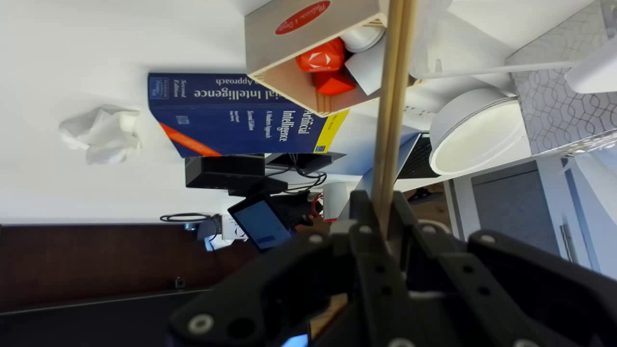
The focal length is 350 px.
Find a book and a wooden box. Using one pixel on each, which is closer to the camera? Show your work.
Book: pixel (223, 117), depth ≈ 43.6 cm
Wooden box: pixel (290, 25), depth ≈ 29.5 cm
Comparison: 29.5 < 43.6
Answer: wooden box
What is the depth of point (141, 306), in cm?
131.4
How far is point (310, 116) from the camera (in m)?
0.46
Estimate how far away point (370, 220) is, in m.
0.14
